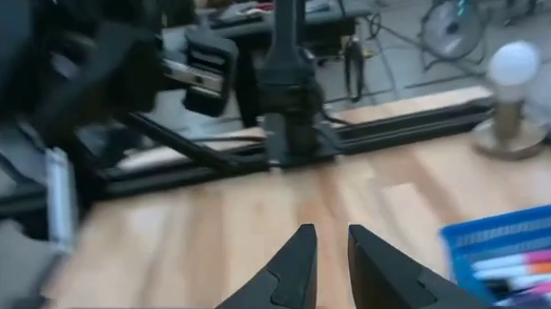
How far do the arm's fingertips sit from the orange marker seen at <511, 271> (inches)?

12

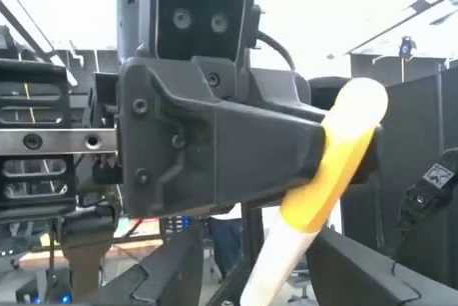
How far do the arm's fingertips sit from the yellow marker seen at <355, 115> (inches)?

2

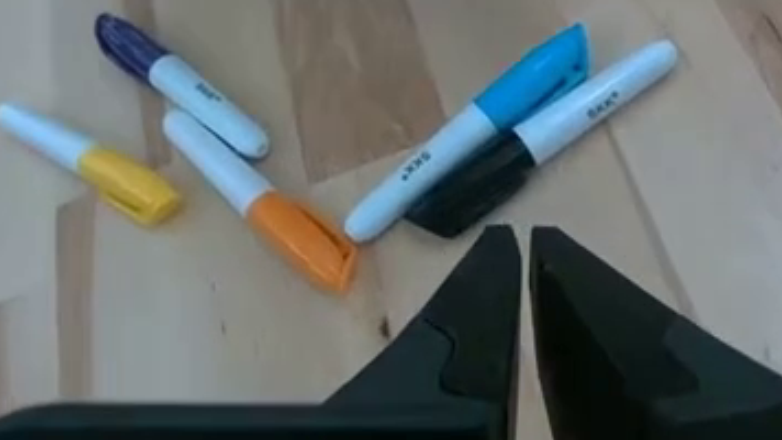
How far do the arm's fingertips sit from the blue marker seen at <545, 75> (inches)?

4

